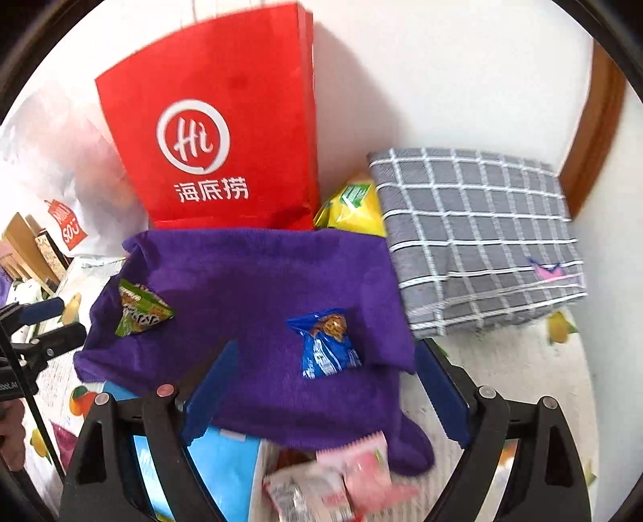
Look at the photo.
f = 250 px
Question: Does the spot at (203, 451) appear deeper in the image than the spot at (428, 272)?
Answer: no

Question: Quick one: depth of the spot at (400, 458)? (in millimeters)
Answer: about 137 millimeters

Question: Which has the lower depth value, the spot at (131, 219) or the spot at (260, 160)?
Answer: the spot at (260, 160)

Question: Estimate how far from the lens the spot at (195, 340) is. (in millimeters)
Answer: about 223 millimeters

